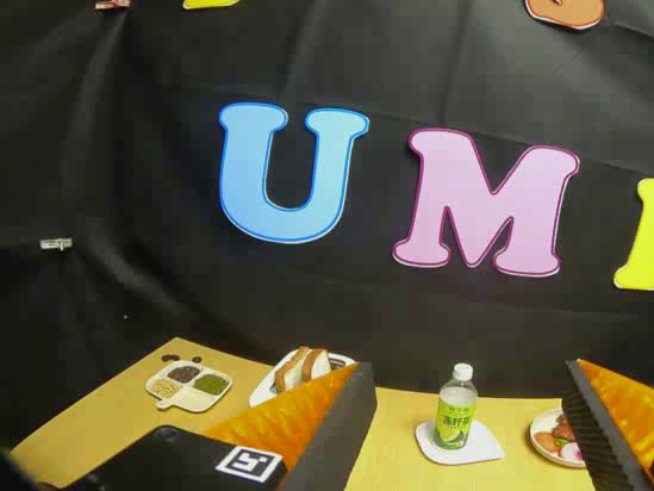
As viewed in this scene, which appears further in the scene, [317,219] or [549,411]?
[317,219]

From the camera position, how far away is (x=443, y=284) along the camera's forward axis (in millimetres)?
848

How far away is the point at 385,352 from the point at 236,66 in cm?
86.6

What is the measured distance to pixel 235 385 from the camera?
82.4 cm

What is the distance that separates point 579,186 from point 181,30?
114.7 centimetres

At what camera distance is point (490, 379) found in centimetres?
88.8

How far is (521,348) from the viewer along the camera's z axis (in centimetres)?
85.3

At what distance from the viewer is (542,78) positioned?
2.324ft

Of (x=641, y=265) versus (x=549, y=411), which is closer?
(x=549, y=411)

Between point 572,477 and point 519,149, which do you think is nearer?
point 572,477

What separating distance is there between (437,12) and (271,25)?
407 millimetres

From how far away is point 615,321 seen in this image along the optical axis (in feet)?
2.612

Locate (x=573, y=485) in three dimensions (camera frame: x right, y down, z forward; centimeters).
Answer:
(33.6, 47.2, 43.0)

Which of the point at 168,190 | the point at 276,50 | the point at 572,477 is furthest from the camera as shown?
the point at 168,190

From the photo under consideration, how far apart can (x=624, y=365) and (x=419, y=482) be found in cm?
76.1

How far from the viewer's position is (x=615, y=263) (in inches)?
30.06

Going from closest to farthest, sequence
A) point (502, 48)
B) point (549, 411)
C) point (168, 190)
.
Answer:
point (549, 411) < point (502, 48) < point (168, 190)

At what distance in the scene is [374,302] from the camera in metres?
0.892

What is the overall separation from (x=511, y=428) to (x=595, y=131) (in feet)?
2.579

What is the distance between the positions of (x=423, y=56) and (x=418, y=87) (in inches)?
3.45

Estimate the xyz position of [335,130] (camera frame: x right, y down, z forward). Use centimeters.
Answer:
(0.7, -28.1, 82.2)

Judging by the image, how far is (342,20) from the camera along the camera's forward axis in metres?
0.781

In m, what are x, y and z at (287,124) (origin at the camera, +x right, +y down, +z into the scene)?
(-0.103, -0.302, 0.847)
